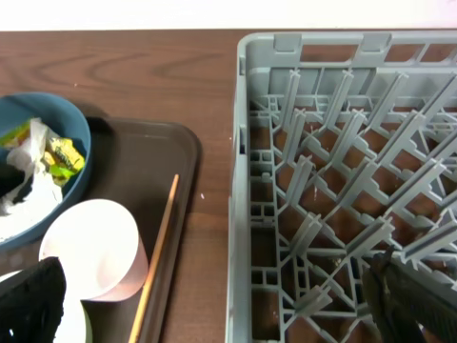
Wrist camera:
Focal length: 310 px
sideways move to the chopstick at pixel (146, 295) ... Left: 6.0cm.
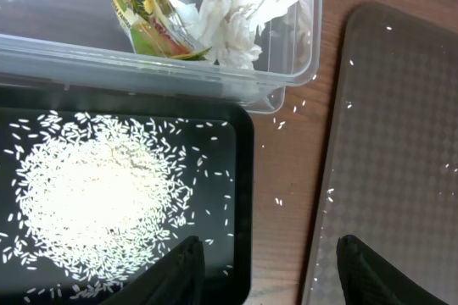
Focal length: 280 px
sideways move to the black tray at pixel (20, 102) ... Left: 21.1cm.
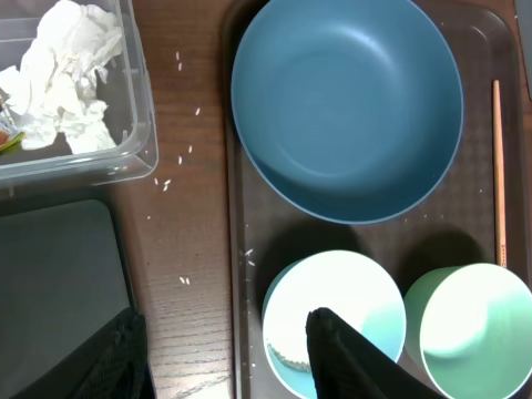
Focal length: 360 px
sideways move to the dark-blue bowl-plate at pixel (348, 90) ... Right: 11.6cm.
